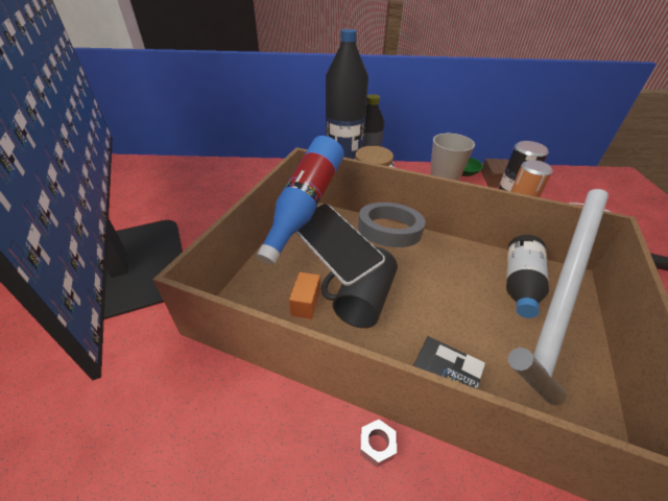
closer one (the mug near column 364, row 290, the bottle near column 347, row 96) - the mug
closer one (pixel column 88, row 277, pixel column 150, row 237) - pixel column 88, row 277
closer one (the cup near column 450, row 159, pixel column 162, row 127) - the cup near column 450, row 159
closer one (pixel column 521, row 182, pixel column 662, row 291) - pixel column 662, row 291
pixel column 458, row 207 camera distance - 645 millimeters
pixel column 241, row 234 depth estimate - 584 millimeters
